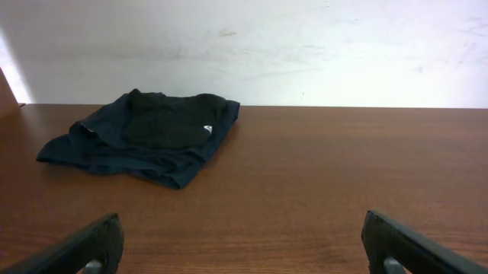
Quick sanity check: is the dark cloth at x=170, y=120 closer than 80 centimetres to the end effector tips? Yes.
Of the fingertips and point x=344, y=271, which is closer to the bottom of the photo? Point x=344, y=271.
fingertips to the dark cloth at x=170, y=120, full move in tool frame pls Left: 13.1 centimetres; down: 9.2 centimetres; forward: 33.1 centimetres.
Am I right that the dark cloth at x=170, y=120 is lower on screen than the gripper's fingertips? No.
